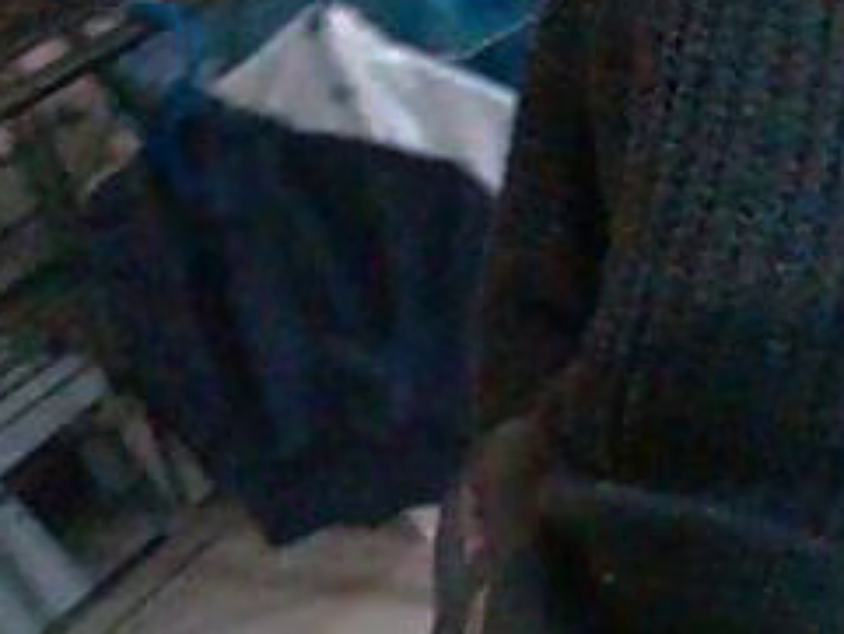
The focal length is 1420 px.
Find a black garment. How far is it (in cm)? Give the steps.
Position in the image: (288, 274)
Endpoints: (259, 518), (297, 131)
Apparent span = sqrt((297 - 259)**2 + (518 - 131)**2) = 389 px
True span ~ 28.5 cm
Depth = focal length * true span / apparent span = 1420 * 28.5 / 389 = 104.0 cm
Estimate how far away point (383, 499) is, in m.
1.043
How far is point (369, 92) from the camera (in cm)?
101.4
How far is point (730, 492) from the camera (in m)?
0.066
